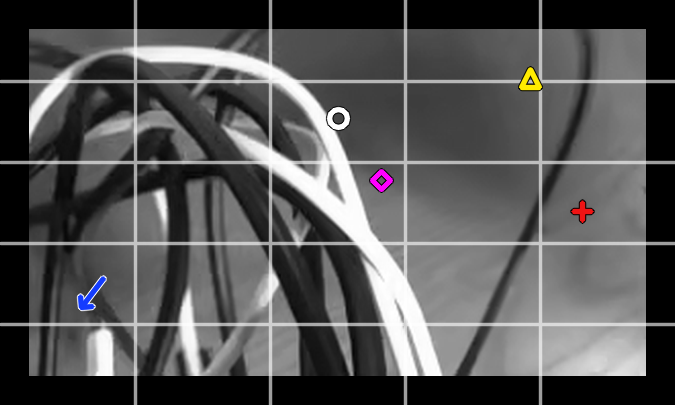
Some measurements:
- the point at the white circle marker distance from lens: 12.5 inches
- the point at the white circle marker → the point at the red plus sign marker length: 7.3 inches
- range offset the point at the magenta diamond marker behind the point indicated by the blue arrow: 3.6 inches
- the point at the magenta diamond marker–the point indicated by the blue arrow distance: 6.0 inches
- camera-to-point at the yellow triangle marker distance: 16.2 inches
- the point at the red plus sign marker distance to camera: 16.2 inches
